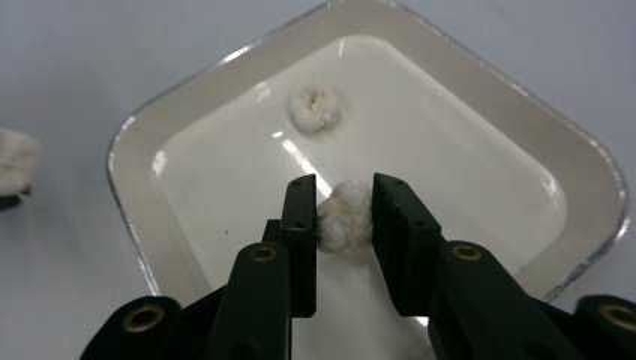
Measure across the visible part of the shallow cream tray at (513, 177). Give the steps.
Physical size ≈ 17.9 cm
Edge pixels: (109, 155), (598, 147)
Size in pixels = √((598 − 109)² + (155 − 147)²) = 489 px
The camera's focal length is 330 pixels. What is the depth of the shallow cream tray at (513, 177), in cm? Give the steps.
Depth = focal length × physical size / size in pixels = 330 × 17.9 / 489 = 12.1 cm
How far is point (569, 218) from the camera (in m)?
0.112
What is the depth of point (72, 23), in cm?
20.8
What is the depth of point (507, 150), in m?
0.129
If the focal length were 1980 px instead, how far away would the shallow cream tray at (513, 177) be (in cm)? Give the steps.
Depth = focal length × physical size / size in pixels = 1980 × 17.9 / 489 = 72.5 cm
